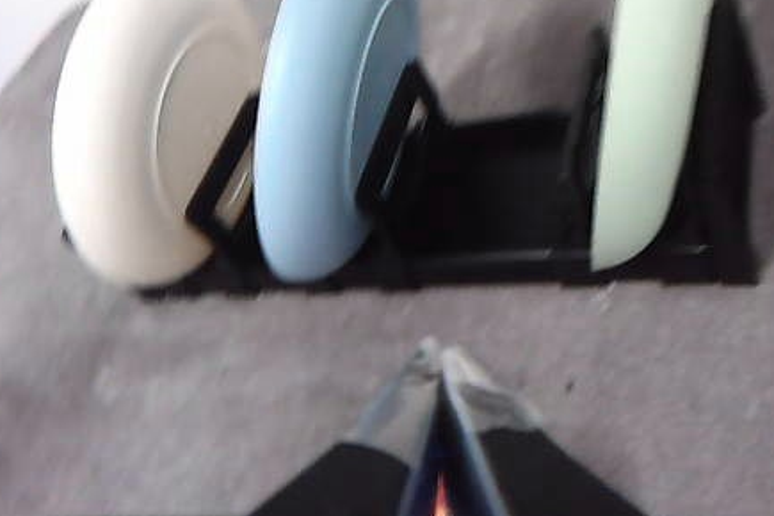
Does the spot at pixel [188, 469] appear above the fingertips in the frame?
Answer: No.
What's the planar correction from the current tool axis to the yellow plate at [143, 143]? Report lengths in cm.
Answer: It's 15.6 cm left and 4.6 cm down in the gripper's frame.
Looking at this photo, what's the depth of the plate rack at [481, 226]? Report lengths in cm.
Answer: It's about 45.5 cm away.
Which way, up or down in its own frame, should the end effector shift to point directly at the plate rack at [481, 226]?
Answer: In the tool frame, pointing straight at the plate rack at [481, 226] requires the gripper to move down.
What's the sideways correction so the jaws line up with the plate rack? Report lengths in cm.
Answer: It's 2.3 cm right.
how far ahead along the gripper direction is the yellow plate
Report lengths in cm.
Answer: About 29.1 cm, forward only.
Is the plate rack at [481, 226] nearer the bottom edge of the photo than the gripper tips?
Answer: No.
